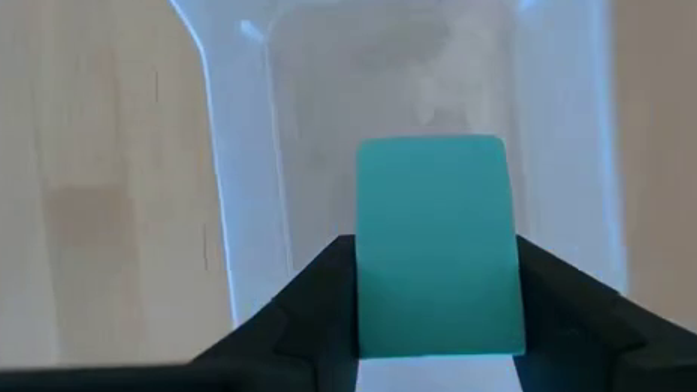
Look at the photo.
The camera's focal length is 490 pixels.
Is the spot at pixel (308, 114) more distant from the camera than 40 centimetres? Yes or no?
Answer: No
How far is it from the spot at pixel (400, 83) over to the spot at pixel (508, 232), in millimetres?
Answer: They're about 151 millimetres apart.
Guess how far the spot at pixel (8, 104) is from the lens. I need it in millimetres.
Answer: Estimated at 259 millimetres.
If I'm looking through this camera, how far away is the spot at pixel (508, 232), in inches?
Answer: I'd estimate 3.4 inches.
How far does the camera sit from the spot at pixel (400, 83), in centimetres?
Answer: Close to 22.4 centimetres.
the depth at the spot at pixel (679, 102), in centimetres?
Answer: The depth is 20.3 centimetres.
